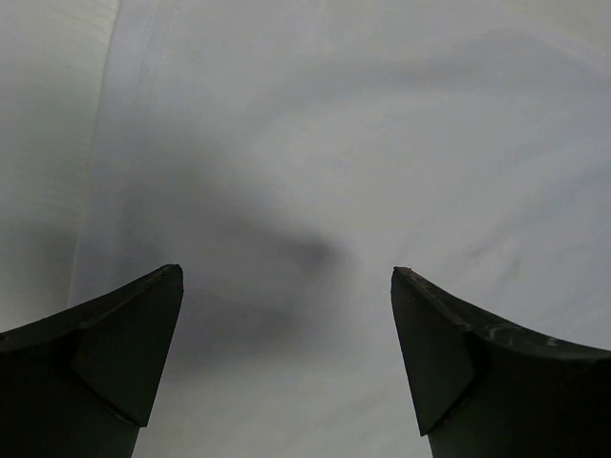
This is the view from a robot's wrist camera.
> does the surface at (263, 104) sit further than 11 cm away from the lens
yes
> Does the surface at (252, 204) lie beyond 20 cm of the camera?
no
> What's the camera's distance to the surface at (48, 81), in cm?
13.9
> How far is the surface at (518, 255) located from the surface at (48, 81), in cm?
25.1
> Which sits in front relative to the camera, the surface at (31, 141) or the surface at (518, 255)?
surface at (31, 141)
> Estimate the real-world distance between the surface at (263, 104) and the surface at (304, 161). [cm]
3.1
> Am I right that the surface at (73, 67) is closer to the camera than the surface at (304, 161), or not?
yes
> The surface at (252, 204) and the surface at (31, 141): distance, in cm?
9.0
